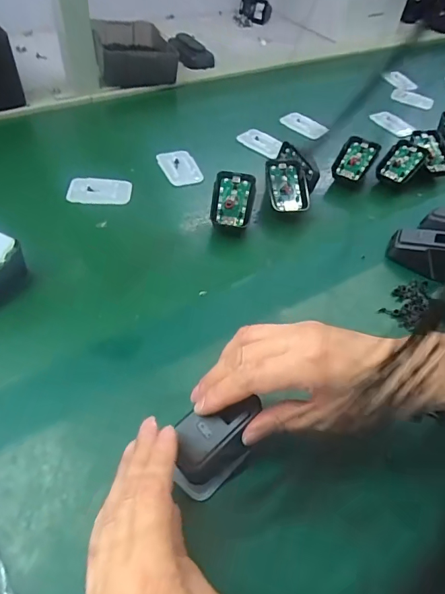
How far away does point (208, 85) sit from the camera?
2.212ft

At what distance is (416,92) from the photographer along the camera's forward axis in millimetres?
740

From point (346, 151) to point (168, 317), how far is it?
33.3 cm

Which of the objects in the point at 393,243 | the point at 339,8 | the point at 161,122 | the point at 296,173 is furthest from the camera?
the point at 339,8

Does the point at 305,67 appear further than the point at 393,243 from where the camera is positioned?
Yes

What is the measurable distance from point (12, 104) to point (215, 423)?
528 mm

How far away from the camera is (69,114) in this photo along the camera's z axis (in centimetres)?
61.1

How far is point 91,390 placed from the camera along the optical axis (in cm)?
31.5

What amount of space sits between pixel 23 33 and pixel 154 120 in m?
0.338

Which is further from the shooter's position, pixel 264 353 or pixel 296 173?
pixel 296 173

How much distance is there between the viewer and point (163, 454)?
23.3 cm

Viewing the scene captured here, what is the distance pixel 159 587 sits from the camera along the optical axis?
18.6cm

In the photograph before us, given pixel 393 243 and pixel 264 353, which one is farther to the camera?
pixel 393 243

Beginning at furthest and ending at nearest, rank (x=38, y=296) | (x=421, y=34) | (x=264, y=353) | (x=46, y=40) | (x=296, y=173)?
(x=421, y=34), (x=46, y=40), (x=296, y=173), (x=38, y=296), (x=264, y=353)

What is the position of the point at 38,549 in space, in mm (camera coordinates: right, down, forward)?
(-110, 152, 251)

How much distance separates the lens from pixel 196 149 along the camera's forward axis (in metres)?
0.657

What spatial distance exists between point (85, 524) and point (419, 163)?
0.533 m

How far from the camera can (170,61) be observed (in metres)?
0.617

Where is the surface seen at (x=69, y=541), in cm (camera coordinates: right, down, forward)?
(-9.5, 15.2, 25.9)

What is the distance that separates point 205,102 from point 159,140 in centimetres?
9.0

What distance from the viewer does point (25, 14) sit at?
715 millimetres

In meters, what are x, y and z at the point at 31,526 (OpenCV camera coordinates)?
(-0.117, 0.141, 0.256)

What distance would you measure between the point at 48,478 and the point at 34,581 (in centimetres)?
5.6
